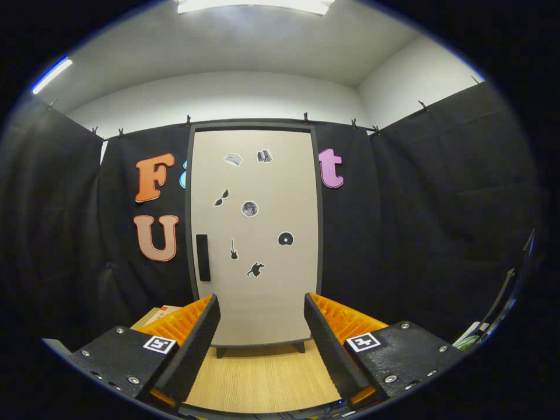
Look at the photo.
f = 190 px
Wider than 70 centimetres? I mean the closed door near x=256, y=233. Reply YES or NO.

NO

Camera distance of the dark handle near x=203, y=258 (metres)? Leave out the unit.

0.488

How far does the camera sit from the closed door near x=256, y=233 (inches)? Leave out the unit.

20.7

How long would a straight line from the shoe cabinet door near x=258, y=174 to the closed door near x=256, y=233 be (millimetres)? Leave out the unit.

191

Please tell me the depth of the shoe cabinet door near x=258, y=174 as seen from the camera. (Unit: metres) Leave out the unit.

0.532

